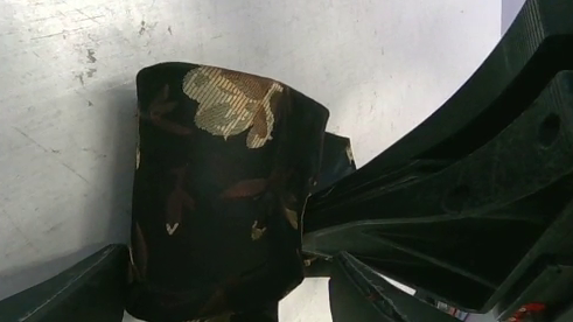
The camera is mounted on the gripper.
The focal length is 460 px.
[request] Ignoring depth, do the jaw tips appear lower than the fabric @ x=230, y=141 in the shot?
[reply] yes
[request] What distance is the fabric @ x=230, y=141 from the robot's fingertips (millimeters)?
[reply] 45 mm
